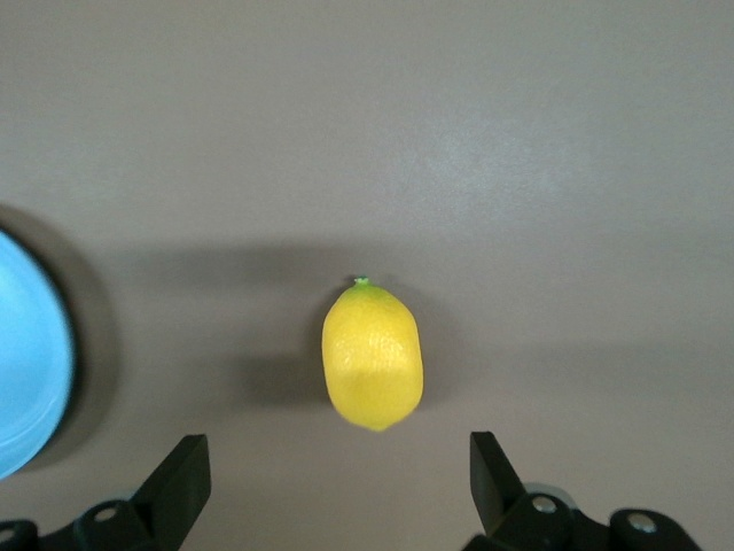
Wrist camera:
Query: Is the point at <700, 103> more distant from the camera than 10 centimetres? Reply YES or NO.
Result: YES
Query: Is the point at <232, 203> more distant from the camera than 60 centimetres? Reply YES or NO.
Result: NO
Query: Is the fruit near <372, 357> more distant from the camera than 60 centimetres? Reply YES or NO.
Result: NO
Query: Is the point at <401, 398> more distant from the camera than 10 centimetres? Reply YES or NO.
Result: YES
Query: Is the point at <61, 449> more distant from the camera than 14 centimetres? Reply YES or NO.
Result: YES
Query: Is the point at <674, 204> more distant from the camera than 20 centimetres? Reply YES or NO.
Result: YES
